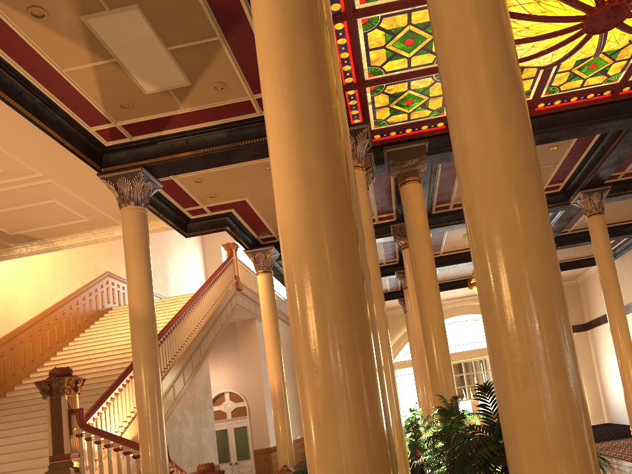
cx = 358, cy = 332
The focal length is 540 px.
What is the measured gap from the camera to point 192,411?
11.8 metres

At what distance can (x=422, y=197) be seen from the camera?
8107 millimetres

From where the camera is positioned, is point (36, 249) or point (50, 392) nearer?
point (50, 392)

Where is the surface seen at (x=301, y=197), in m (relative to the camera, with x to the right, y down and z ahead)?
(-0.25, -0.57, 2.27)

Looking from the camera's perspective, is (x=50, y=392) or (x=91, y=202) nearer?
(x=50, y=392)

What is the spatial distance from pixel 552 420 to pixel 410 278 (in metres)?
9.48

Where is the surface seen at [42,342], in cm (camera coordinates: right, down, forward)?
(-761, 23, 1296)

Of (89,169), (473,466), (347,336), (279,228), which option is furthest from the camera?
(89,169)

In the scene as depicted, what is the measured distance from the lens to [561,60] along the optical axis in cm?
626

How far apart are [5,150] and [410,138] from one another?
18.9 feet

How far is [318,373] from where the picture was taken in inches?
85.4

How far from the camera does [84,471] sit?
7.28 meters

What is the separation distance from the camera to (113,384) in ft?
28.6

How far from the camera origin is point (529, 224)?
217cm

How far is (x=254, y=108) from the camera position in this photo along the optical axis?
23.2ft

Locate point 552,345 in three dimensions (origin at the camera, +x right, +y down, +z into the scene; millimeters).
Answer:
(758, 50, 2097)

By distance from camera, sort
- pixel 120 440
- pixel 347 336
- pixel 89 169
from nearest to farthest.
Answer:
pixel 347 336, pixel 120 440, pixel 89 169

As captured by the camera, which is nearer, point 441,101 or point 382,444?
point 382,444

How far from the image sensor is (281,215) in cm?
233

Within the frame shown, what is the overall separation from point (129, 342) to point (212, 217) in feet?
15.7

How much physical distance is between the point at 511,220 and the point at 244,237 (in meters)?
9.90

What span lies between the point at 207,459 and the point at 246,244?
4948mm

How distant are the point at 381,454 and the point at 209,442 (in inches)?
439
